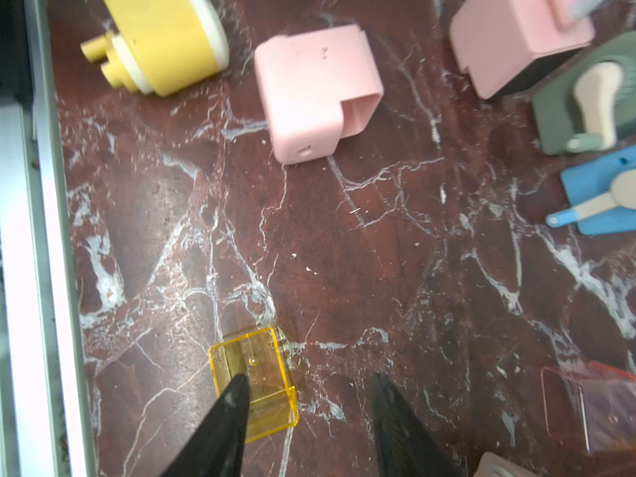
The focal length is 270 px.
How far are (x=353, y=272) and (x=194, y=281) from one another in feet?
0.407

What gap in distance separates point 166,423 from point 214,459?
6.64 inches

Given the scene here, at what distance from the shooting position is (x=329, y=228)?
0.220 meters

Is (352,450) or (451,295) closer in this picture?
(352,450)

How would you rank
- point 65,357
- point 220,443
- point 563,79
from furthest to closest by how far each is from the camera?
point 563,79
point 65,357
point 220,443

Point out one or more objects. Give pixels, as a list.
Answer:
- clear pink tray (598, 408)
- clear yellow tray (260, 372)

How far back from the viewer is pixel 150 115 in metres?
0.210

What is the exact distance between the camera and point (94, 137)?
0.202m

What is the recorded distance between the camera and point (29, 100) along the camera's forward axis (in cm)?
19.7

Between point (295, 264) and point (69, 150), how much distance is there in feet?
0.631

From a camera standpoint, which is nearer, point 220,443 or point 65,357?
point 220,443

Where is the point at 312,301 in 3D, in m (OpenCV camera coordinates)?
(-0.005, 0.046, 0.211)

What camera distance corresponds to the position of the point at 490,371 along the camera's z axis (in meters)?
0.225

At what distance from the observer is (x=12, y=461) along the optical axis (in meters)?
0.172

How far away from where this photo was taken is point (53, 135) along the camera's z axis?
197mm

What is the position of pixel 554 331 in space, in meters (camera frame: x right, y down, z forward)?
(0.201, 0.074, 0.236)

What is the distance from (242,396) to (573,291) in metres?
0.293

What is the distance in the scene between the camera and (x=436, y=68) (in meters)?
0.249
